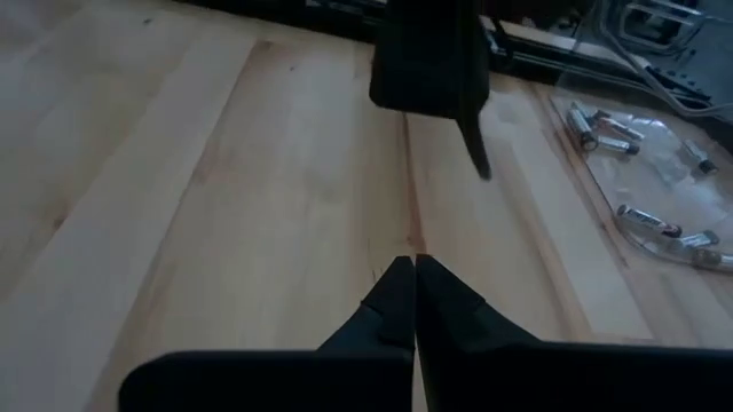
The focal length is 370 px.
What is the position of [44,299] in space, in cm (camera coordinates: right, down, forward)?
(-13.3, 3.8, 15.1)

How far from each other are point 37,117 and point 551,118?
407 millimetres

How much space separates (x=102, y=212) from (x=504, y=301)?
213 mm

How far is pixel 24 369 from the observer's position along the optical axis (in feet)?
0.439

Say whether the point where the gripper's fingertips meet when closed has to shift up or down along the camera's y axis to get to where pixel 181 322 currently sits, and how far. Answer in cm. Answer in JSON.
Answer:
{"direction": "down", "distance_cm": 3.0}

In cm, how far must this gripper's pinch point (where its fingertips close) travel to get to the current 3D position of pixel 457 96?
11.0

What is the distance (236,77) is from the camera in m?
0.291

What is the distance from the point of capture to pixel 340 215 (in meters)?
0.219

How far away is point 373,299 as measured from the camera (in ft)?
0.253

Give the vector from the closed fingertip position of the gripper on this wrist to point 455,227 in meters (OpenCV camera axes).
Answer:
(0.043, -0.006, 0.125)

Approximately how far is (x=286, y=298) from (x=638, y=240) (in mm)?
251

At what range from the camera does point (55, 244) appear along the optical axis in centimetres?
16.7

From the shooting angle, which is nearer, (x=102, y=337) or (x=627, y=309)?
(x=102, y=337)

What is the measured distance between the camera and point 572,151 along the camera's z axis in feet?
1.099

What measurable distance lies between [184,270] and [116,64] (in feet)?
0.617

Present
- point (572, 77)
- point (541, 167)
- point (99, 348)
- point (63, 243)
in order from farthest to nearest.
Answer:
point (572, 77) > point (541, 167) > point (63, 243) > point (99, 348)

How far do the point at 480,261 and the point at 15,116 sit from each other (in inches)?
11.08

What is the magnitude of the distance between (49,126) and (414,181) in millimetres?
221

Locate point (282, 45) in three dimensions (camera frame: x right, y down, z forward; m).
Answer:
(-0.081, -0.149, 0.342)

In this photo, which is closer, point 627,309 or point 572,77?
point 627,309

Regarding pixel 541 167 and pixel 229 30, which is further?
pixel 229 30

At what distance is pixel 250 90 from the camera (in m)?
0.282

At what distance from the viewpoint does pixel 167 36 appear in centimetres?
30.7

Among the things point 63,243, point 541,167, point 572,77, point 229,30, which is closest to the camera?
point 63,243

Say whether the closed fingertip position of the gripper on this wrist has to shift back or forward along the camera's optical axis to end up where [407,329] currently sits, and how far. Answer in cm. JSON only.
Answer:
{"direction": "back", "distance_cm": 4.4}

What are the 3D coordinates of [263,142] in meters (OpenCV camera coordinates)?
(-0.070, -0.043, 0.246)

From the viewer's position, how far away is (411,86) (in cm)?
18.4
